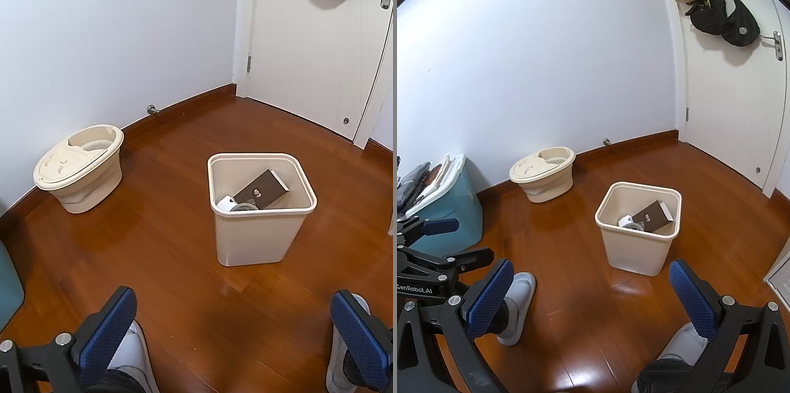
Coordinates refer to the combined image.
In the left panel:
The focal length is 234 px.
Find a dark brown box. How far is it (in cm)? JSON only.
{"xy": [262, 193], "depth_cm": 63.4}
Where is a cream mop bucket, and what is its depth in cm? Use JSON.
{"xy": [79, 174], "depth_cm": 60.4}
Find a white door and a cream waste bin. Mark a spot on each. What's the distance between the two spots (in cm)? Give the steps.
White door: pixel (315, 48), depth: about 94.3 cm
Cream waste bin: pixel (254, 239), depth: about 55.4 cm
Gap in the image plane: about 106.3 cm
Depth gap = 94.3 - 55.4 = 38.9 cm
Distance = sqrt(gap in the image plane^2 + depth gap^2) = sqrt(106.3^2 + 38.9^2) = 113.2 cm
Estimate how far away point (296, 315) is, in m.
0.577
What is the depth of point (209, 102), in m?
1.357
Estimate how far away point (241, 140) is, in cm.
109.2
